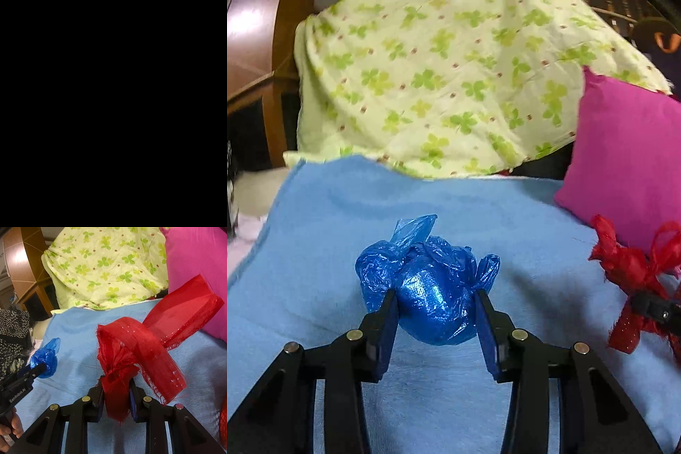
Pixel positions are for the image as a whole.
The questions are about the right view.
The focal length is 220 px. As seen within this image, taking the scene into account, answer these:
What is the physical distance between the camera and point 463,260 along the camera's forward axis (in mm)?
137

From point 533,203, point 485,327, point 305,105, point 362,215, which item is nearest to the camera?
point 485,327

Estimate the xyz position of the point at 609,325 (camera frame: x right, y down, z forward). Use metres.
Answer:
(0.211, 0.123, 0.207)

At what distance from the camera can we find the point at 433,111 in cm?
74.2

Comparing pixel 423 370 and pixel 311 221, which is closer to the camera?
pixel 423 370

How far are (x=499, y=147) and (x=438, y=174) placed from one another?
0.888ft

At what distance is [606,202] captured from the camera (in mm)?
363

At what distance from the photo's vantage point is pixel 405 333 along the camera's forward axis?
207 mm

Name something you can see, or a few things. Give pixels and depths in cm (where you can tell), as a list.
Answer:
- green clover-print quilt (434, 88): 72.1 cm
- light blue blanket (322, 244): 32.4 cm
- crumpled blue plastic bag (431, 279): 11.3 cm
- magenta pillow (637, 157)

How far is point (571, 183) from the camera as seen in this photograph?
44.4 centimetres

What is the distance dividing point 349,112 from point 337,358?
2.530ft

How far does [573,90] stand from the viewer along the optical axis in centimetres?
50.5

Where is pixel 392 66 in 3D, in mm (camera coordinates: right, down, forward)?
(-222, -639, 647)

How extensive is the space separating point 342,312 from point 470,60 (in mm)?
948

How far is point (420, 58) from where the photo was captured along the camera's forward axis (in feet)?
2.163

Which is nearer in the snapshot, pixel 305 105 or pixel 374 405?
pixel 374 405

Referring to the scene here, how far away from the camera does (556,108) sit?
0.581 meters

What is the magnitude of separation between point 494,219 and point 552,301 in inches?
7.90
